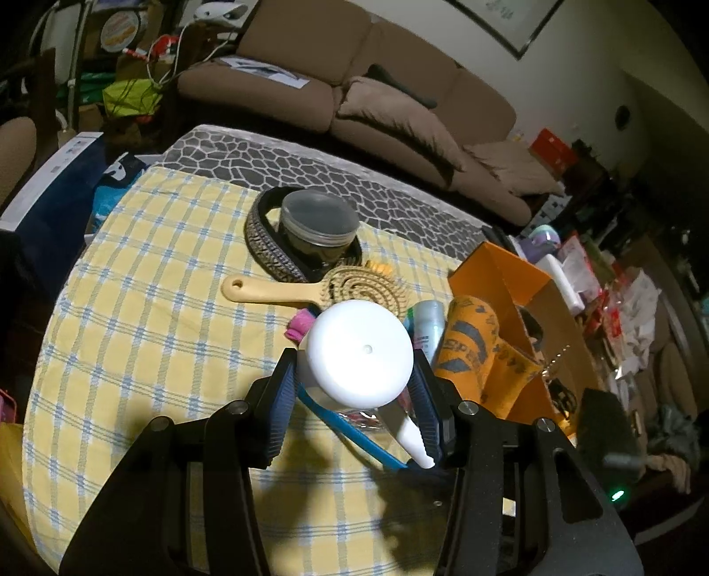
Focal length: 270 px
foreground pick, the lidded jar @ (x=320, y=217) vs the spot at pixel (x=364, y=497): the spot at pixel (x=364, y=497)
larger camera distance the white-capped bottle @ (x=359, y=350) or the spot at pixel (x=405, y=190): the spot at pixel (x=405, y=190)
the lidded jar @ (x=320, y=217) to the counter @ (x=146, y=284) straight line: 18.0 cm
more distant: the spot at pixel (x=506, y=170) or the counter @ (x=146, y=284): the spot at pixel (x=506, y=170)
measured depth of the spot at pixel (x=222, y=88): 64.4 cm
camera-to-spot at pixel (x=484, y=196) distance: 115.1 cm
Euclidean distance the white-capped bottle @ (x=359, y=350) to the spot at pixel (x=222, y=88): 96.4 cm
